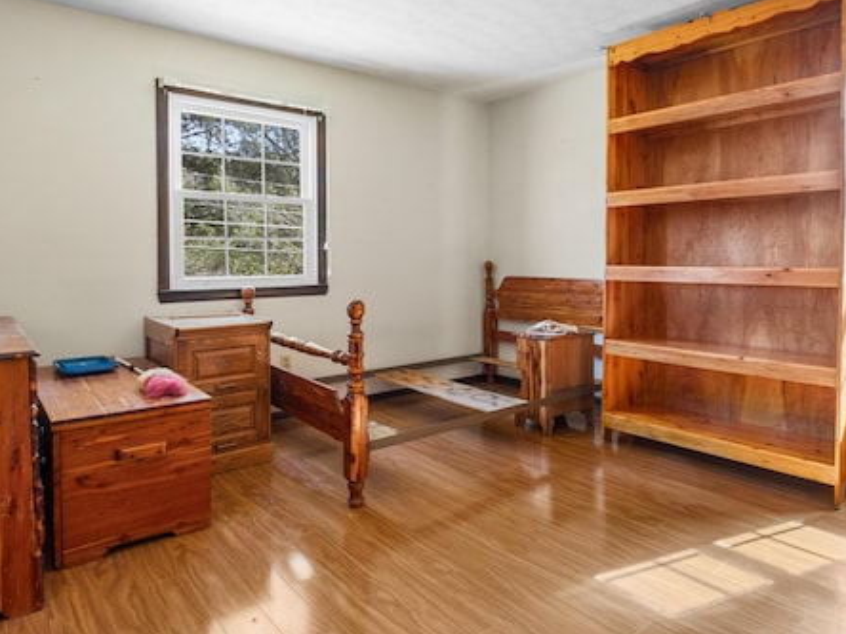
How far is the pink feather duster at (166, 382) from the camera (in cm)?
263.7
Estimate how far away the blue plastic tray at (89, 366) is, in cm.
305.1
